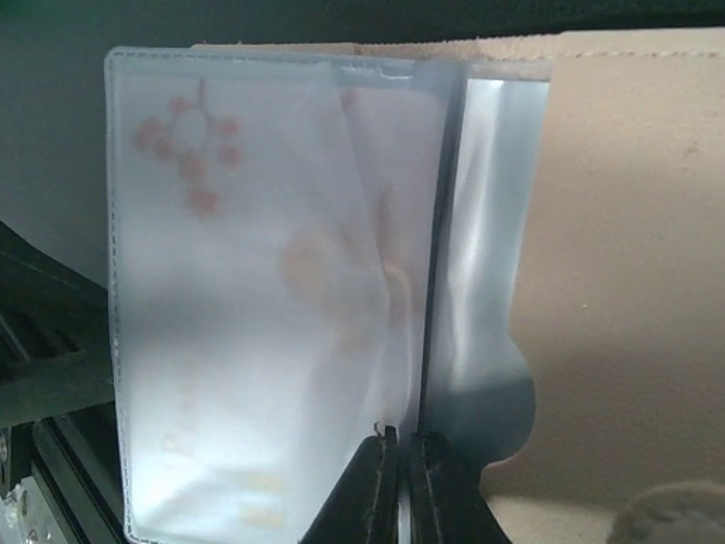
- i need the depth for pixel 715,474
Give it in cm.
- Around 6.1 centimeters.
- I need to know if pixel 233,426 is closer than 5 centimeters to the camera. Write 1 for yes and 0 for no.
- 0
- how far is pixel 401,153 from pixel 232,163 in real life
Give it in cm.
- They're about 2.9 centimeters apart.
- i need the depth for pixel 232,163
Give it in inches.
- Somewhere near 3.6 inches.
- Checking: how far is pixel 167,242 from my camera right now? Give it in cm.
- 9.8 centimeters, roughly.
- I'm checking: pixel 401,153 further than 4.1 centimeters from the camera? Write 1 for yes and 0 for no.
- 1
